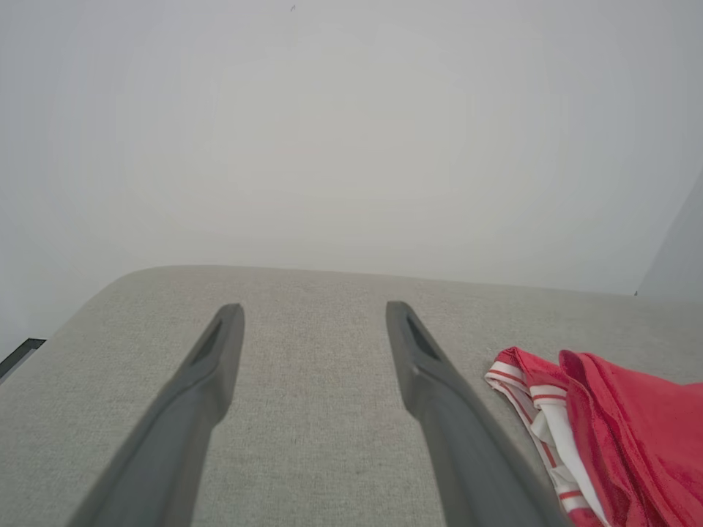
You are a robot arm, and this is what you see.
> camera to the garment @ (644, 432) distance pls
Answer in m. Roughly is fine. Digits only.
0.24
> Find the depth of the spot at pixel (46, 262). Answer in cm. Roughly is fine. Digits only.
71
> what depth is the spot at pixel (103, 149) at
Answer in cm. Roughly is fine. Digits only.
62
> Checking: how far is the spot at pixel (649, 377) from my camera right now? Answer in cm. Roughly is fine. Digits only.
28
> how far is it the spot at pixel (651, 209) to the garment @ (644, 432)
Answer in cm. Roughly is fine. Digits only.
66
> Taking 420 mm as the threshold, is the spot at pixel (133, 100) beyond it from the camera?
yes
